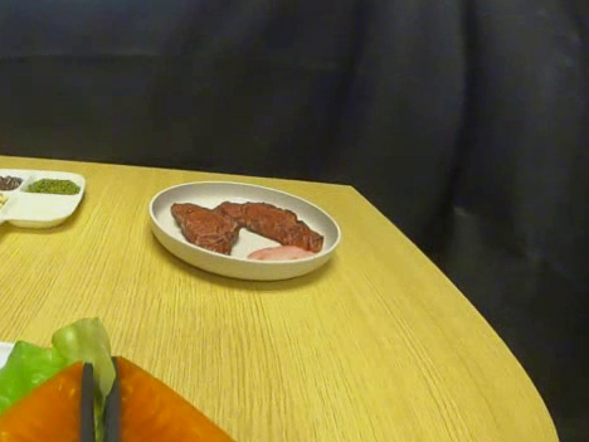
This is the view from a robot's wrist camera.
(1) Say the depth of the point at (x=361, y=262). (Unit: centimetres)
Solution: 46 centimetres
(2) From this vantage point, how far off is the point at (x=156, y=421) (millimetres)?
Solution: 102 millimetres
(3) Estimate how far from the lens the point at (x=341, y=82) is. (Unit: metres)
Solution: 0.71 metres
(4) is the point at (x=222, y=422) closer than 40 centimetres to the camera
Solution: yes
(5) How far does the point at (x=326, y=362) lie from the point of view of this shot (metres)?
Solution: 0.29 metres
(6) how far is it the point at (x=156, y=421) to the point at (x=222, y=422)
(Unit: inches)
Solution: 5 inches
